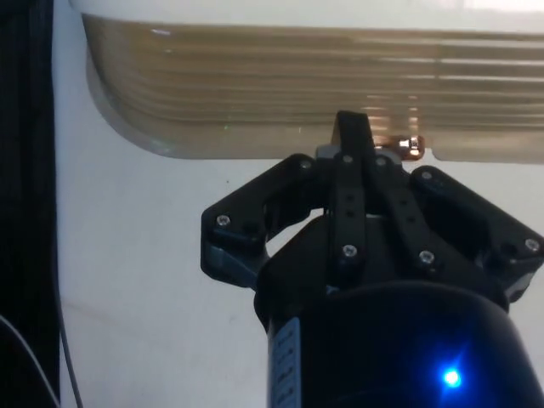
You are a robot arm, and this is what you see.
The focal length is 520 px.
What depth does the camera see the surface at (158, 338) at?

About 71.0 cm from the camera.

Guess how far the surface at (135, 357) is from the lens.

It's 73.2 cm away.

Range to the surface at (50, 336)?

I'd say 118.9 cm.

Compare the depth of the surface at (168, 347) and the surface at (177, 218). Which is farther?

The surface at (168, 347) is the farther one.

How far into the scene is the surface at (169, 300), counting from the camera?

I'd say 66.7 cm.

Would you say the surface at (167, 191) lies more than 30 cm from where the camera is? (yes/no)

yes

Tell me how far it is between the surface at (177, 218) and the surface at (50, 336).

Around 77.0 cm.

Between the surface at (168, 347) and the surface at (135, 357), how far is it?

5.3 cm or so.

